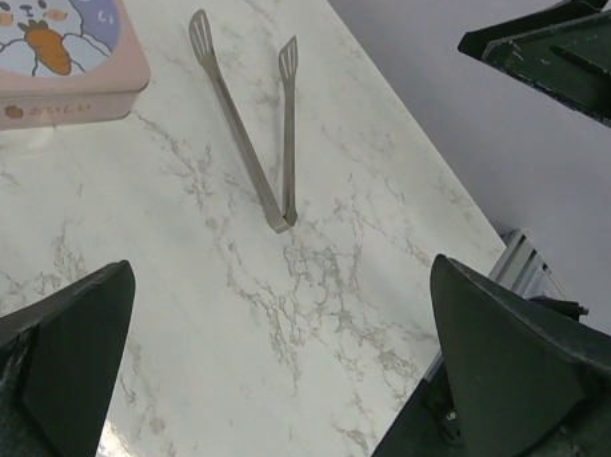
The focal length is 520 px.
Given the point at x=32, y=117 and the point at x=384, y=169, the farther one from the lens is the point at x=384, y=169.
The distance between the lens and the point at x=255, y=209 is 0.566m.
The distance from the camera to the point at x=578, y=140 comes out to 0.760m.
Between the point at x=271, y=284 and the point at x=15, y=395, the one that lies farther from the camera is the point at x=271, y=284.
